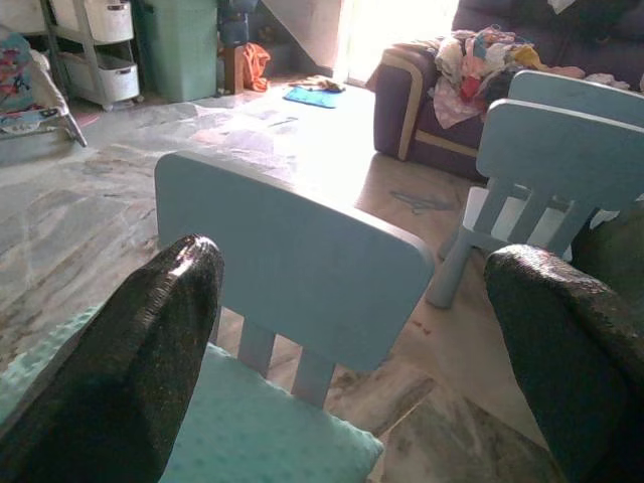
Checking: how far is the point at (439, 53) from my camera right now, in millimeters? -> 1824 millimeters or so.
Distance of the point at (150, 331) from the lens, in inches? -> Around 2.5 inches.
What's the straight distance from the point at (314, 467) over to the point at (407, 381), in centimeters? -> I get 68.2 centimeters.
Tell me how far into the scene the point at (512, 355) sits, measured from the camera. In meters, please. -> The camera is 0.092 meters from the point at (512, 355).
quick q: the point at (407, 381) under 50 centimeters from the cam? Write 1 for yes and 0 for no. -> 0
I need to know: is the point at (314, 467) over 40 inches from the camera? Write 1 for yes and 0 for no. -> 0
